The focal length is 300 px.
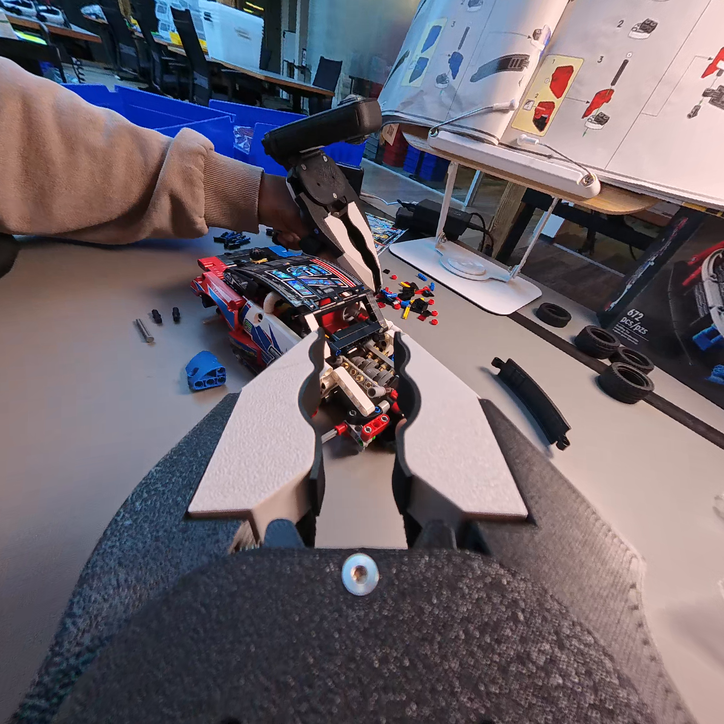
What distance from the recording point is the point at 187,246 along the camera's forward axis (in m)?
0.38

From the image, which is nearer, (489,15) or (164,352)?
(164,352)

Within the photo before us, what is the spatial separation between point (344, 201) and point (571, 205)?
1.62 m

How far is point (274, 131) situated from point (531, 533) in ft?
1.24

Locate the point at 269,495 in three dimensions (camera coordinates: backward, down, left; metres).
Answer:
(-0.065, 0.029, 0.020)

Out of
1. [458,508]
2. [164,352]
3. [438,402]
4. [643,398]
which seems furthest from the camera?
[643,398]

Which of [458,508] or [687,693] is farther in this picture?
[687,693]

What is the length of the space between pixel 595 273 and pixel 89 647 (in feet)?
12.46

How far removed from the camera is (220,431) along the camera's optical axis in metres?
0.08

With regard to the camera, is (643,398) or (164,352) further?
(643,398)

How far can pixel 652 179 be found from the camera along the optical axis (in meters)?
0.30

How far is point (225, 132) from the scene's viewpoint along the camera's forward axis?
54.5 cm

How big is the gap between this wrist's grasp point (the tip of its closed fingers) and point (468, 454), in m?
0.09

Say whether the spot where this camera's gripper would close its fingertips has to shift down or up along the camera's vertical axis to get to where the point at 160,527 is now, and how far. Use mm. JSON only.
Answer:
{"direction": "down", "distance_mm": 47}

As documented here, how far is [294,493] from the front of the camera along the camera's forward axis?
0.07 meters

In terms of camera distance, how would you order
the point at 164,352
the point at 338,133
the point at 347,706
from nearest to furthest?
the point at 347,706, the point at 164,352, the point at 338,133

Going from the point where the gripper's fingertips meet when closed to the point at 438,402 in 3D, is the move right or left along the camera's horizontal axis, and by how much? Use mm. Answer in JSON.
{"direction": "right", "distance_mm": 23}

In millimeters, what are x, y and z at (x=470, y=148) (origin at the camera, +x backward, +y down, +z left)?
(-368, -259, -131)

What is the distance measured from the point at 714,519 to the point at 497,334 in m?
0.23

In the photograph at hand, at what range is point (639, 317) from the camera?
0.40m

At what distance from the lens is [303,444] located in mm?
77

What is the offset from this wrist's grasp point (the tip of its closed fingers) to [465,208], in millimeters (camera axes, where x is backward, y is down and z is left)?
(-3687, -1923, -1313)

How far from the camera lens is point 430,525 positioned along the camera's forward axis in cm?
6.0

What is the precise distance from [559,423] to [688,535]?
0.11 metres

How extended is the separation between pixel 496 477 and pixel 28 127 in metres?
0.43

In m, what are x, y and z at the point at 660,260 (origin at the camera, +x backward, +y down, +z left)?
(-0.378, -0.127, -0.372)

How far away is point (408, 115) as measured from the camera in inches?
15.80
